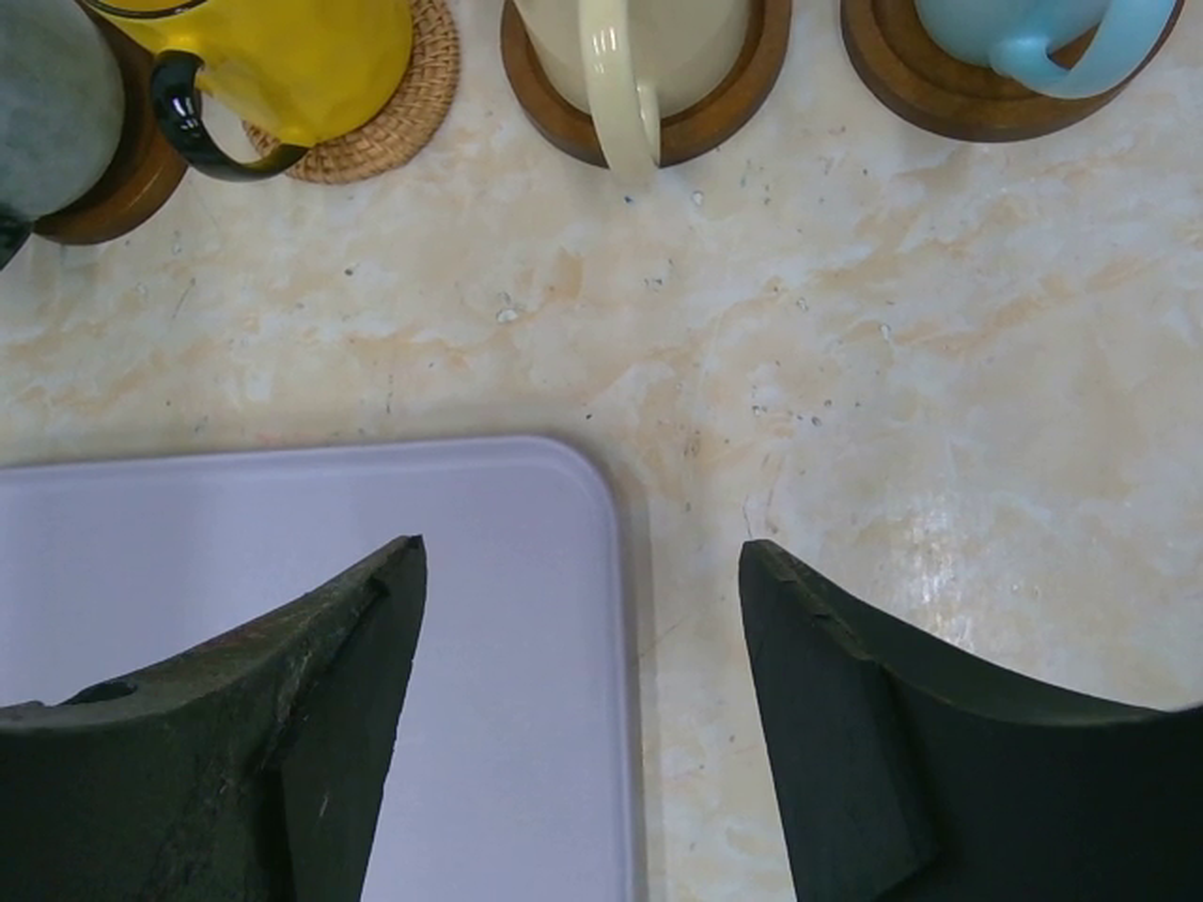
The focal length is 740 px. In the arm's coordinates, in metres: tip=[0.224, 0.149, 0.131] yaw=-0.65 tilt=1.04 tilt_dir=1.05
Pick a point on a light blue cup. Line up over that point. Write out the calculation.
Light blue cup: pixel (1008, 36)
Going straight down, the gripper lands at: (658, 561)
Gap right in the picture ≈ 0.116 m
Gap up in the picture ≈ 0.160 m
Picture right, in the arm's axes = (cos(yaw), sin(yaw)) = (cos(-0.65), sin(-0.65)) = (0.796, -0.605)
Picture up, in the arm's axes = (-sin(yaw), cos(yaw)) = (0.605, 0.796)
Move = gap right × picture right + gap up × picture up = 0.116 × (0.796, -0.605) + 0.160 × (0.605, 0.796) = (0.189, 0.057) m
Target = tip + move = (0.224, 0.149) + (0.189, 0.057) = (0.413, 0.206) m
Length of the move = √(0.189² + 0.057²) = 0.197 m
Lined up already (within 0.02 m)? 0.197 ≥ 0.02, so no
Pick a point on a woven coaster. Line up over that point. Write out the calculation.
Woven coaster: pixel (382, 145)
Going straight down, the gripper lands at: (658, 561)
Gap right in the picture ≈ -0.107 m
Gap up in the picture ≈ 0.165 m
Picture right, in the arm's axes = (cos(yaw), sin(yaw)) = (cos(-0.65), sin(-0.65)) = (0.796, -0.605)
Picture up, in the arm's axes = (-sin(yaw), cos(yaw)) = (0.605, 0.796)
Move = gap right × picture right + gap up × picture up = -0.107 × (0.796, -0.605) + 0.165 × (0.605, 0.796) = (0.015, 0.196) m
Target = tip + move = (0.224, 0.149) + (0.015, 0.196) = (0.239, 0.345) m
Length of the move = √(0.015² + 0.196²) = 0.197 m
Lined up already (within 0.02 m)? 0.197 ≥ 0.02, so no
